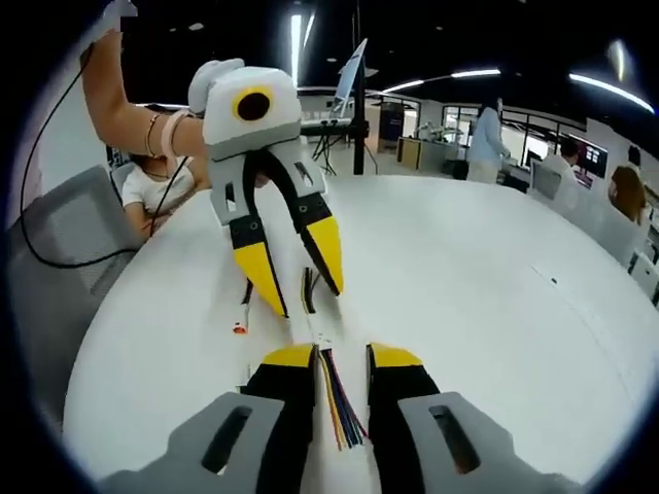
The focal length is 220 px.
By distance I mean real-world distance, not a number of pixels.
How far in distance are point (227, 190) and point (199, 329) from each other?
0.11 meters

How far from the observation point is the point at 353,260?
22.9 cm

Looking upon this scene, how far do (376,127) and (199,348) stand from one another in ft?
20.09

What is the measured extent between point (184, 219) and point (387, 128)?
600.8 cm

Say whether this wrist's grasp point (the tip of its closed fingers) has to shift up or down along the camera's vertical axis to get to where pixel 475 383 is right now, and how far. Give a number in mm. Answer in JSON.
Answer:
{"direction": "down", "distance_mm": 37}

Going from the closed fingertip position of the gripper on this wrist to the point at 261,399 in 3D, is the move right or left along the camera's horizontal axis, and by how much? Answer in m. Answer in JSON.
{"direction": "left", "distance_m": 0.039}

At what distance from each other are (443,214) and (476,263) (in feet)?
0.50

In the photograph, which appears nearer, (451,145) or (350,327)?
(350,327)

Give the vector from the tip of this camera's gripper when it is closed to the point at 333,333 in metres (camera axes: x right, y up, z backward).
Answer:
(-0.015, -0.007, -0.022)

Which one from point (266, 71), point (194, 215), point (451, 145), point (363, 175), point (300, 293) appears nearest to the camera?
point (266, 71)

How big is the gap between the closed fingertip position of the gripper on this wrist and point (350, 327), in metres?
0.03

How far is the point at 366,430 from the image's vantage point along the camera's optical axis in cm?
8.8

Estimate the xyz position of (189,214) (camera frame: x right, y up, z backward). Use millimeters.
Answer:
(-286, 67, -344)

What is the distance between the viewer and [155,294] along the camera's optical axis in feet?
0.54

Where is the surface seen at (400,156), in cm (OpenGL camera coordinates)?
(154.8, 229.2, -487.0)

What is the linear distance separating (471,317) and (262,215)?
0.32 metres

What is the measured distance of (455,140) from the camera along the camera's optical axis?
4298 mm

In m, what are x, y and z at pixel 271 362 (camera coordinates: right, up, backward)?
(-0.031, -0.053, -0.088)

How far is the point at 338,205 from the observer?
0.37m

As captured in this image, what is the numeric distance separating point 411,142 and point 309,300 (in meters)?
5.19

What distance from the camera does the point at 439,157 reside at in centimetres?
431.3

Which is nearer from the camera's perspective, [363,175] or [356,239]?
[356,239]

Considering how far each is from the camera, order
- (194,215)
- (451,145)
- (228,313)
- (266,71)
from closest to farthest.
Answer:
(266,71), (228,313), (194,215), (451,145)

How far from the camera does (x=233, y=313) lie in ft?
0.53

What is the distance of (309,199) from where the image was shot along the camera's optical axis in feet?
0.47

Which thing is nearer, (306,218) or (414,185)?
(306,218)

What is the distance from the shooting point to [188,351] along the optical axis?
0.399ft
